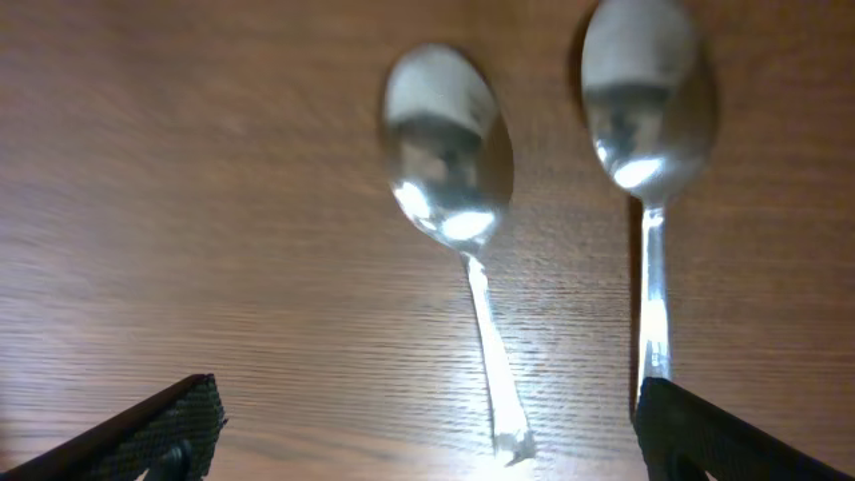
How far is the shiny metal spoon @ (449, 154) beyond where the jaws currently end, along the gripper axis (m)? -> About 0.075 meters along the axis.
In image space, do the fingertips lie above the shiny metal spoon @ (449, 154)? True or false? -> False.
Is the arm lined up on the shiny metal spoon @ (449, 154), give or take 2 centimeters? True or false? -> false
